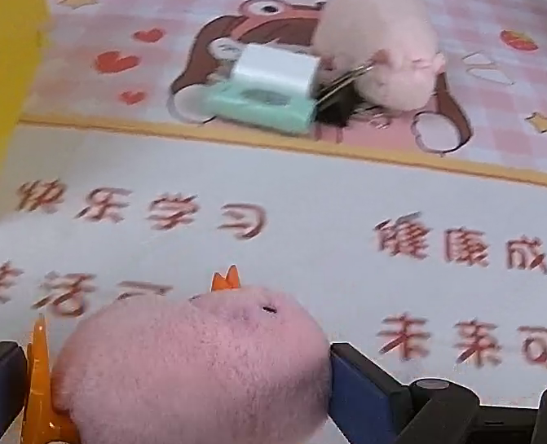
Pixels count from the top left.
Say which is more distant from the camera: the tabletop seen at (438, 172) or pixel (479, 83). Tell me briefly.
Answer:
Of the tabletop seen at (438, 172) and pixel (479, 83), the one sitting further away is pixel (479, 83).
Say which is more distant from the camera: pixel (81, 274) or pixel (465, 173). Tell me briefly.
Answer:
Of pixel (81, 274) and pixel (465, 173), the one sitting further away is pixel (465, 173).
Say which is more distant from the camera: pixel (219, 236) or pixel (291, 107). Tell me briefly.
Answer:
Of pixel (219, 236) and pixel (291, 107), the one sitting further away is pixel (291, 107).
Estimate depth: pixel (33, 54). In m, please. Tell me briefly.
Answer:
From where the picture was taken, pixel (33, 54) is about 0.393m away.
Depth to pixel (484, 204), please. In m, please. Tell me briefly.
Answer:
Seen from the camera, pixel (484, 204) lies at a depth of 0.347m.
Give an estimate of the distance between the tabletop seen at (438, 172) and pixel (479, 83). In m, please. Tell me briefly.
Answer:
The segment joining the tabletop seen at (438, 172) and pixel (479, 83) has a length of 0.128m.
